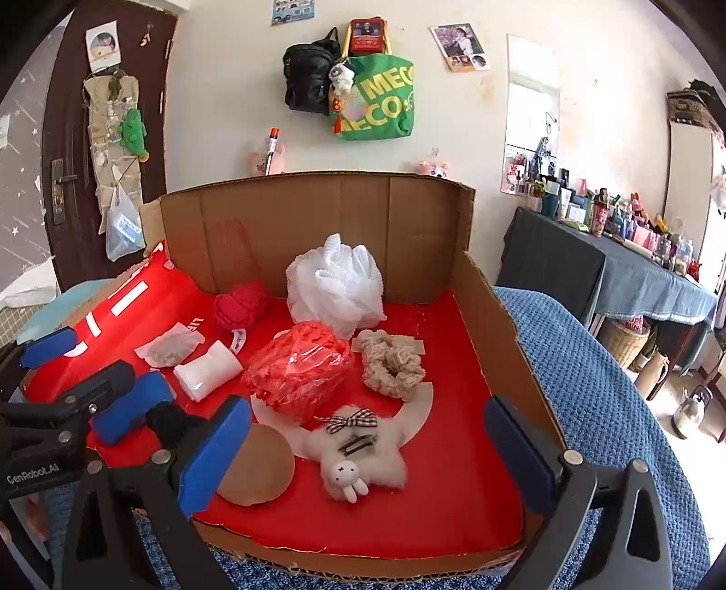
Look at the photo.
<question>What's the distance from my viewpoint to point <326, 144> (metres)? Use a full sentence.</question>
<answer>Along the camera's viewing axis, point <326, 144> is 1.12 metres out.</answer>
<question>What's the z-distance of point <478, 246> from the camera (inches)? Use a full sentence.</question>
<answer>Point <478, 246> has a depth from the camera of 51 inches.</answer>
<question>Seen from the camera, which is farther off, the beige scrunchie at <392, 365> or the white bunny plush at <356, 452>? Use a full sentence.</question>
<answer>Comparing the beige scrunchie at <392, 365> with the white bunny plush at <356, 452>, the object at greater depth is the beige scrunchie.</answer>
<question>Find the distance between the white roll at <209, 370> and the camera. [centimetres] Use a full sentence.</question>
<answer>The z-distance from the camera to the white roll at <209, 370> is 18 centimetres.</answer>
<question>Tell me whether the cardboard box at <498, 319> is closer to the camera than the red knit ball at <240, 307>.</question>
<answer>yes</answer>
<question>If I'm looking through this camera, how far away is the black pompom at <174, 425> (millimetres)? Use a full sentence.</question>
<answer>Relative to the camera, the black pompom at <174, 425> sits at a depth of 120 millimetres.</answer>
